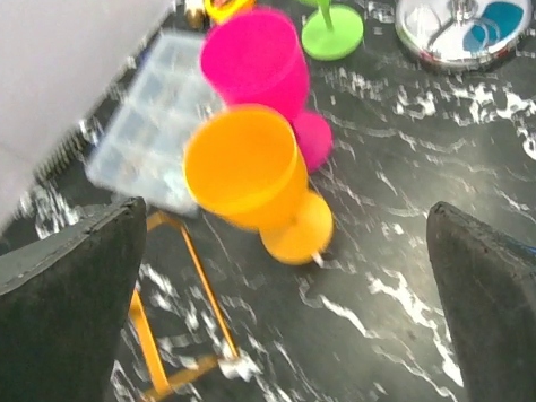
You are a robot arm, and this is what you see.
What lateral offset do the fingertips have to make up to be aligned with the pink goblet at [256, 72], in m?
Left 0.030 metres

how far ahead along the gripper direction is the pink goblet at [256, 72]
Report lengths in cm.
25.2 centimetres

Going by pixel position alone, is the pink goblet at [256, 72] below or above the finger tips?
Above

